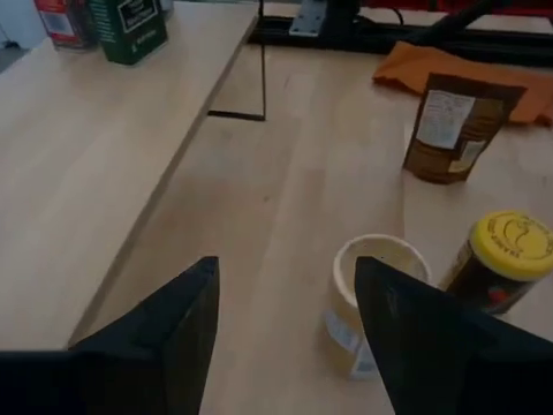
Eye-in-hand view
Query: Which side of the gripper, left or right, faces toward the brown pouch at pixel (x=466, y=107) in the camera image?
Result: Right
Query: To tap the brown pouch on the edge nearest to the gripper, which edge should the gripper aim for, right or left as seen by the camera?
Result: Left
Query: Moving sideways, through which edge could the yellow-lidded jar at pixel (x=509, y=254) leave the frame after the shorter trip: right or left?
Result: Right
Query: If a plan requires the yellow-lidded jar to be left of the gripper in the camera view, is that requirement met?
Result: No
